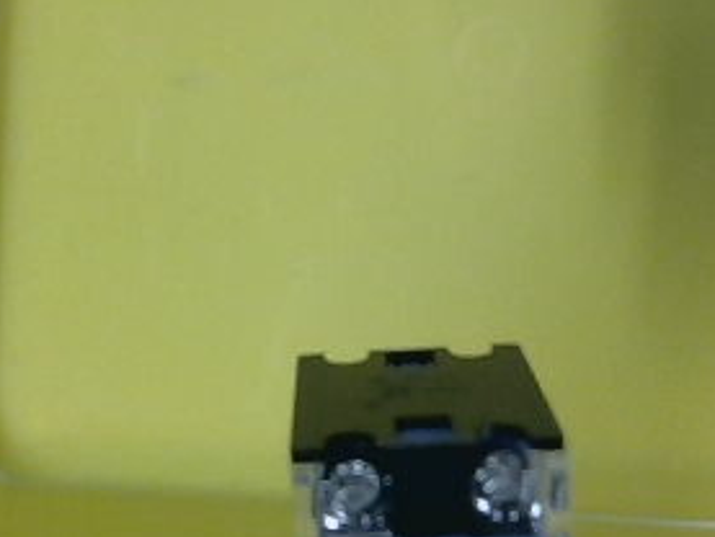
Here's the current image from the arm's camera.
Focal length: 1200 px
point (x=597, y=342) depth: 29.1 centimeters
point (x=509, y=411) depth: 15.0 centimeters
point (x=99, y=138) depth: 26.1 centimeters
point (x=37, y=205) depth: 26.4 centimeters
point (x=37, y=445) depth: 28.5 centimeters
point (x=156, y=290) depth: 27.4 centimeters
